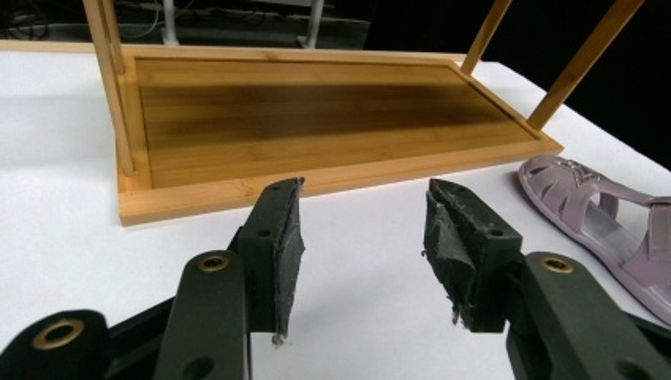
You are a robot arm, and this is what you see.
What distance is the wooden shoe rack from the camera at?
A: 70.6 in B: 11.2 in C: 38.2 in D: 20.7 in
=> B
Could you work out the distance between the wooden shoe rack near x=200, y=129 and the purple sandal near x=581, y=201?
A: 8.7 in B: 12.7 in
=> B
